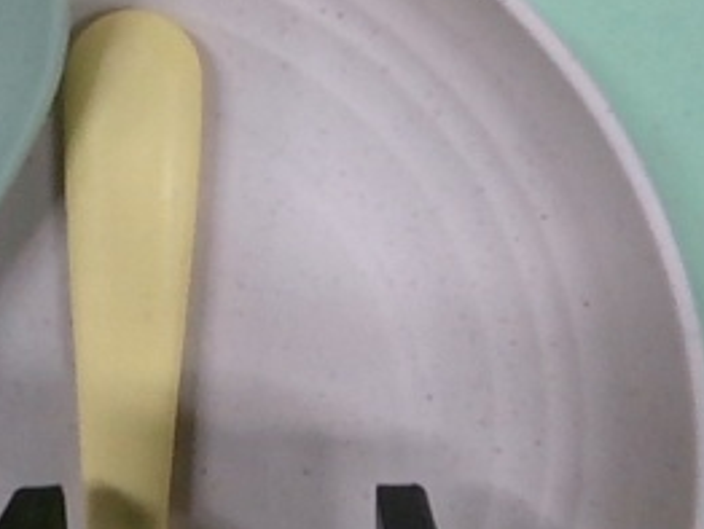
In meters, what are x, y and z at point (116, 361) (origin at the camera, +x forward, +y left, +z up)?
(0.162, 0.037, -0.015)

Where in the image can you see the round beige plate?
(498, 240)

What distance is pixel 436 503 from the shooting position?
0.181m

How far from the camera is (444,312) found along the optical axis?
17.6 centimetres

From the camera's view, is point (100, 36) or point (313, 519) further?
point (313, 519)

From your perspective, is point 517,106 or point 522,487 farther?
point 522,487

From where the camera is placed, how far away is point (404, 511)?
6.00 inches

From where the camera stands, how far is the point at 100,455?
0.536 feet

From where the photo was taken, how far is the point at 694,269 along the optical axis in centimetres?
18.2

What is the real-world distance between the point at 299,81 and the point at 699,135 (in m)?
0.069

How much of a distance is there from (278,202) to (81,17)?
0.143 ft

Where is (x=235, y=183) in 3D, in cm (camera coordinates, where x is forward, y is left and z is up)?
(17.0, 1.9, 1.3)

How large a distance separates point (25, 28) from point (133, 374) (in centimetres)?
5.5

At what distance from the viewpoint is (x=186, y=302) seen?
16.7 centimetres

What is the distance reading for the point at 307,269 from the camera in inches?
6.84

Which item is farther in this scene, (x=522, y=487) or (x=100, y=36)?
(x=522, y=487)

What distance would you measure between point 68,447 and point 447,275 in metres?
0.069

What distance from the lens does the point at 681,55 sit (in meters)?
0.177
